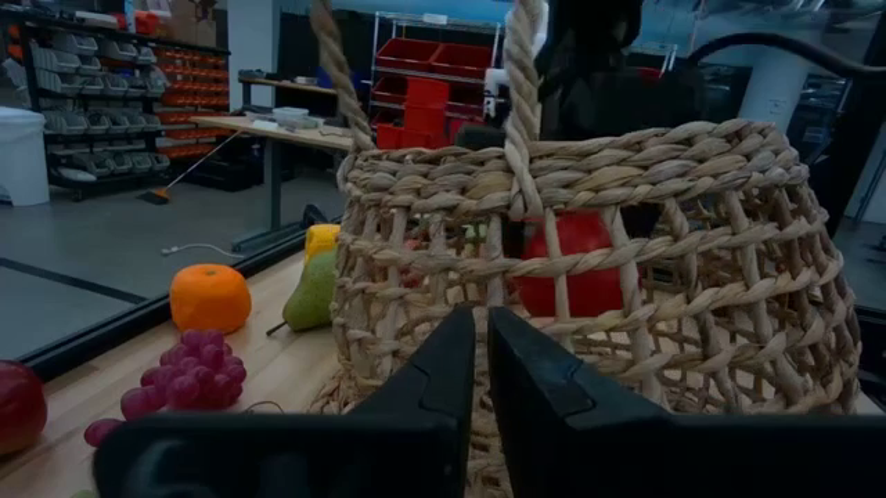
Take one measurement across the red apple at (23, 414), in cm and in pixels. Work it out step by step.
Real size ≈ 5.2 cm
Edges: (23, 365), (23, 448)
Size in pixels = 448 - 365 = 83 px
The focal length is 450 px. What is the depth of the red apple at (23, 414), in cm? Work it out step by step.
Distance from the camera = focal length * real size / size in pixels = 450 * 5.2 / 83 = 28.2 cm
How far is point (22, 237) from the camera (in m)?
2.479
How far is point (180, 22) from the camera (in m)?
3.569
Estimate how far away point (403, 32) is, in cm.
354.2
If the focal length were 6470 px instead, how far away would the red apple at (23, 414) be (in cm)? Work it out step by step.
Distance from the camera = focal length * real size / size in pixels = 6470 * 5.2 / 83 = 405.3 cm
